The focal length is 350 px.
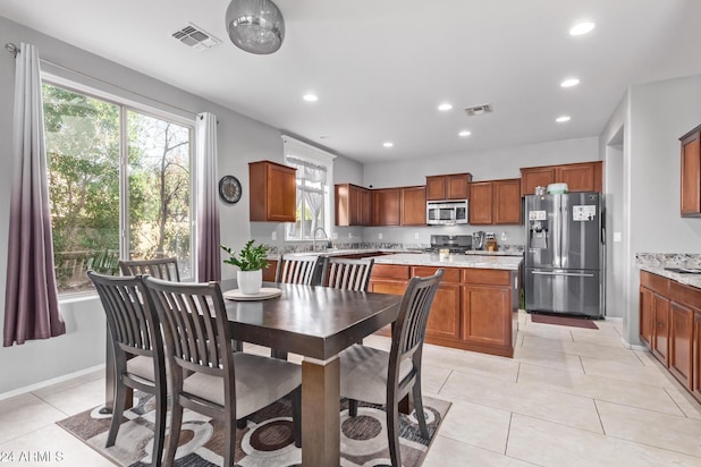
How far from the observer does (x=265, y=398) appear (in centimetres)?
163

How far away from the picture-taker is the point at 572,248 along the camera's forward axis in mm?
4925

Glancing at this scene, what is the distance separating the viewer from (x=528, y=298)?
519 cm

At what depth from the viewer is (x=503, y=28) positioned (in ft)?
8.48

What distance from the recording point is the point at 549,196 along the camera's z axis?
509 cm

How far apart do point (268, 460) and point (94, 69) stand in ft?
11.0

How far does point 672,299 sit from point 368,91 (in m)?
3.21

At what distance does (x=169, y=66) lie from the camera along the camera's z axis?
3.16 metres

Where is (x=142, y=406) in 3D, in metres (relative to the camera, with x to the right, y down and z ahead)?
(-1.40, 1.17, 2.31)

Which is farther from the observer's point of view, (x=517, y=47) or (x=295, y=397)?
(x=517, y=47)

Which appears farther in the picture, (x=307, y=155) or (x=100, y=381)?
(x=307, y=155)

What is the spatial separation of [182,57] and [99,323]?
2417 millimetres

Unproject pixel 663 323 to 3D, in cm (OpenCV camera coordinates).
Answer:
(256, 74, 287)

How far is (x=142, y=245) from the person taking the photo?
134 inches

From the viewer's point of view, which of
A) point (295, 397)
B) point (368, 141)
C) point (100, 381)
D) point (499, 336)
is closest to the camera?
point (295, 397)

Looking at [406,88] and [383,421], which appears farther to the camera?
[406,88]

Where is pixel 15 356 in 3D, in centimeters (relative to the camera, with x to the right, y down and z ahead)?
(-245, 90, 250)

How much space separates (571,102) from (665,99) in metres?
0.84

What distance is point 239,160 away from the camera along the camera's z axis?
438 centimetres

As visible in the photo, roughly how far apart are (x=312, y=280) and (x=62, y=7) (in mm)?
2609

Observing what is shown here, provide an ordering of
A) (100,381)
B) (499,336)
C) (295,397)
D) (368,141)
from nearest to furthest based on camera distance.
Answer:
(295,397) → (100,381) → (499,336) → (368,141)

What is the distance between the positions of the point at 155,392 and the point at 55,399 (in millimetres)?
1392

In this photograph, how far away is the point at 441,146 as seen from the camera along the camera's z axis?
619 cm
